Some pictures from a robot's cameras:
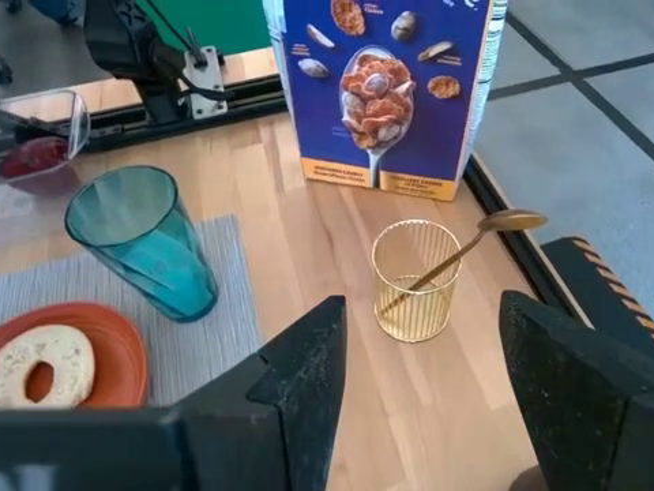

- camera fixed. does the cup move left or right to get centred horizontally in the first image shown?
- right
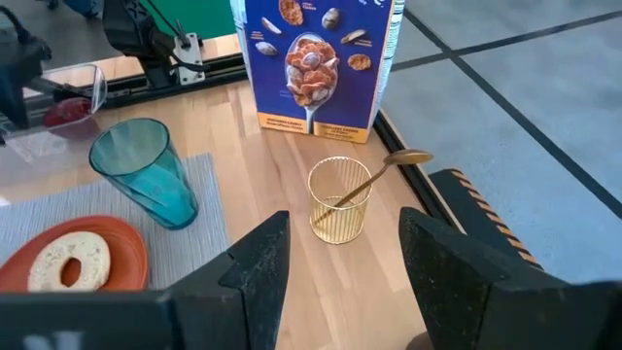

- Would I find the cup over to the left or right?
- left
